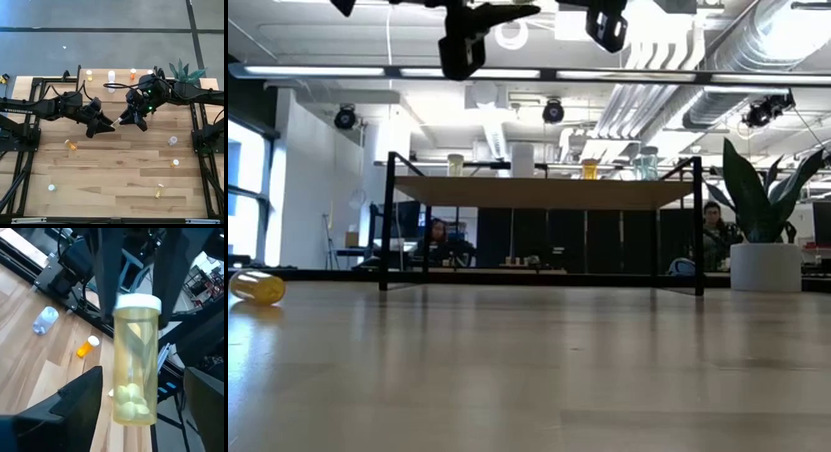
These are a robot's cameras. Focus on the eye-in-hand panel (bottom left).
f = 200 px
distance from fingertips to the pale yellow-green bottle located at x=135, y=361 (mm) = 16
